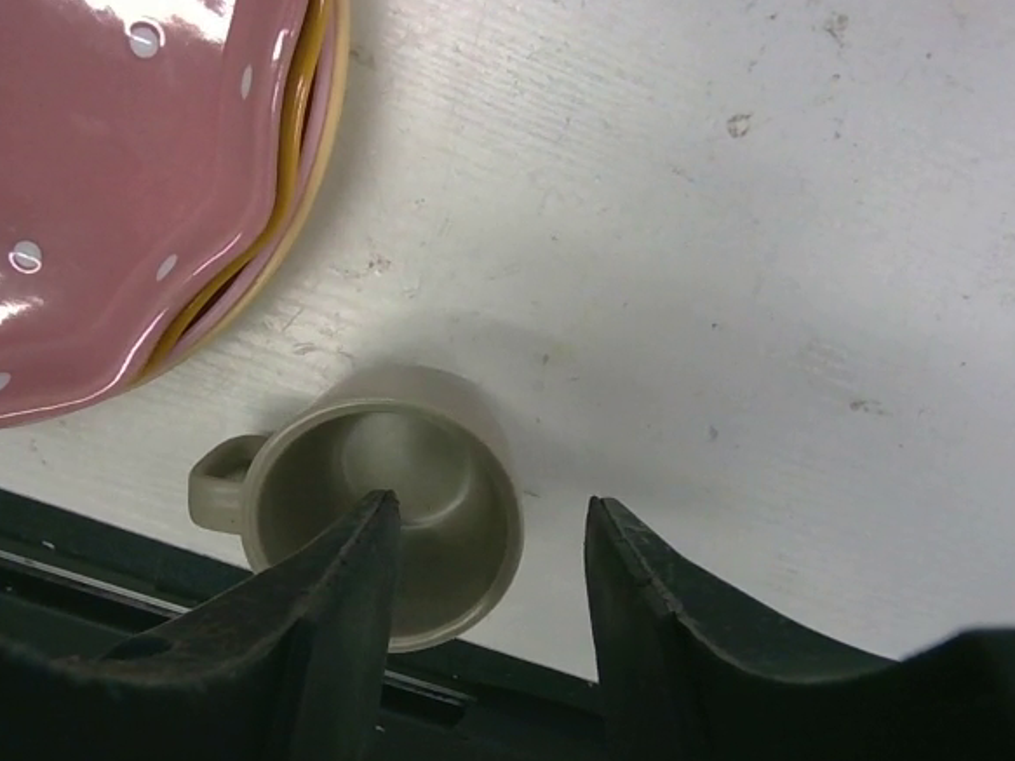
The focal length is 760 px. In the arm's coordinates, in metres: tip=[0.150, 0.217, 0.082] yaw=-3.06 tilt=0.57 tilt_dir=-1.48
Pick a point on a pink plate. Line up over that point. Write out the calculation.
Pink plate: at (25, 140)
Where the gripper would land: (491, 449)
Error right in the image ≈ -0.101 m
Error up in the image ≈ 0.069 m
Image right, in the arm's axes = (cos(yaw), sin(yaw)) = (cos(-3.06), sin(-3.06)) = (-0.997, -0.082)
Image up, in the arm's axes = (-sin(yaw), cos(yaw)) = (0.082, -0.997)
Move = error right · image right + error up · image up = -0.101 · (-0.997, -0.082) + 0.069 · (0.082, -0.997) = (0.106, -0.061) m
Target = tip + move = (0.150, 0.217) + (0.106, -0.061) = (0.256, 0.156) m
Distance to move = √(0.106² + (-0.061)²) = 0.122 m
Lined up before the move (within 0.02 m)? 0.122 ≥ 0.02, so no
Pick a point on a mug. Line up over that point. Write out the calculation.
Mug: at (399, 432)
Where the gripper would land: (491, 449)
Error right in the image ≈ -0.028 m
Error up in the image ≈ -0.009 m, after correcting for the viewing angle (in raw pixels, the point is above the landing spot)
Image right, in the arm's axes = (cos(yaw), sin(yaw)) = (cos(-3.06), sin(-3.06)) = (-0.997, -0.082)
Image up, in the arm's axes = (-sin(yaw), cos(yaw)) = (0.082, -0.997)
Move = error right · image right + error up · image up = -0.028 · (-0.997, -0.082) + (-0.009) · (0.082, -0.997) = (0.027, 0.011) m
Target = tip + move = (0.150, 0.217) + (0.027, 0.011) = (0.177, 0.228) m
Distance to move = √(0.027² + 0.011²) = 0.029 m
Lined up before the move (within 0.02 m)? 0.029 ≥ 0.02, so no
